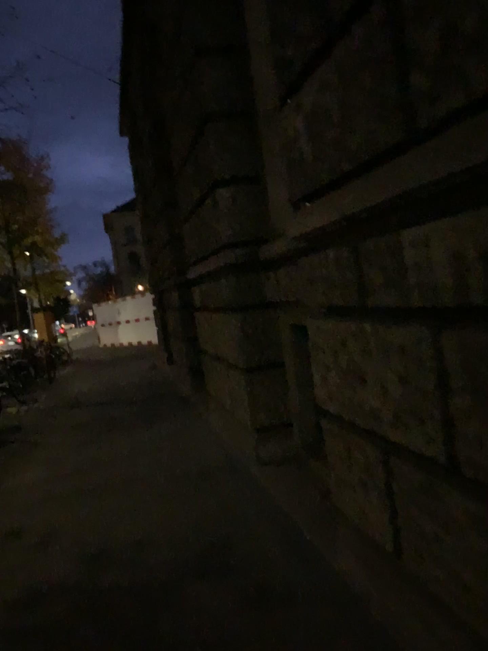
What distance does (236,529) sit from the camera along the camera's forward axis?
3359mm

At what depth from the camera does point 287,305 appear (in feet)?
13.0

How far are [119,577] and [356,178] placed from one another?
2.46m

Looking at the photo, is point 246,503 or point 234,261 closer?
point 246,503

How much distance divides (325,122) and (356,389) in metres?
1.08

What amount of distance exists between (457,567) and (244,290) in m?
3.02

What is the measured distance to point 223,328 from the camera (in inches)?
191

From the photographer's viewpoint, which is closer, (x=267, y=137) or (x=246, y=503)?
(x=246, y=503)

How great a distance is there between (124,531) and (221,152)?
2.88m

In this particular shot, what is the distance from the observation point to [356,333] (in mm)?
2217

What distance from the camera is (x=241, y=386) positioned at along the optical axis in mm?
4492

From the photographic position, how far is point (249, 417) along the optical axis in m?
4.43

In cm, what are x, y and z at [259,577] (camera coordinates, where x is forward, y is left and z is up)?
(276, -8, -131)

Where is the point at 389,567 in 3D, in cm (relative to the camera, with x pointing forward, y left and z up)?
(223, -60, -102)

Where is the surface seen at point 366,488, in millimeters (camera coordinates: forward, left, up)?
(2314, -525, -723)

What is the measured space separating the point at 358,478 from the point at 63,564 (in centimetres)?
197

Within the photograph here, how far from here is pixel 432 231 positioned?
5.16 ft

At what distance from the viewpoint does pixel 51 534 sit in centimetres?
377

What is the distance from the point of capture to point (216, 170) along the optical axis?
431 cm

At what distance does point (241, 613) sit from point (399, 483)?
106 centimetres
